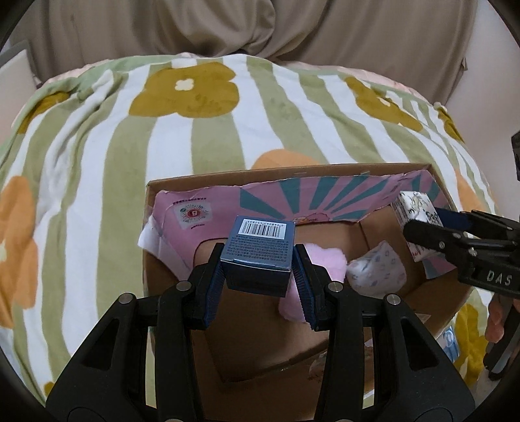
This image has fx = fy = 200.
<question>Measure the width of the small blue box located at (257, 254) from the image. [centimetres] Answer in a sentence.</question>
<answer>From the image, the width of the small blue box located at (257, 254) is estimated at 3.6 centimeters.</answer>
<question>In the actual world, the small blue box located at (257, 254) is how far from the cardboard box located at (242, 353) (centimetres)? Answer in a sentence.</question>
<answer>Measured point to point, the small blue box located at (257, 254) and the cardboard box located at (242, 353) are 13.1 centimeters apart.</answer>
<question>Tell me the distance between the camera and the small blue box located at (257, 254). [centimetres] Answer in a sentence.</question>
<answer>The estimated depth of the small blue box located at (257, 254) from the camera is 9.9 centimeters.</answer>
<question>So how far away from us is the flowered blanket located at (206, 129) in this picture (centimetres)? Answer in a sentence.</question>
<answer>Seen from the camera, the flowered blanket located at (206, 129) lies at a depth of 30.1 centimeters.</answer>
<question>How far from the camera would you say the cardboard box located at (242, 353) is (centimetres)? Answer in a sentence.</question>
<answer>In this image, the depth of the cardboard box located at (242, 353) is roughly 14.8 centimeters.</answer>
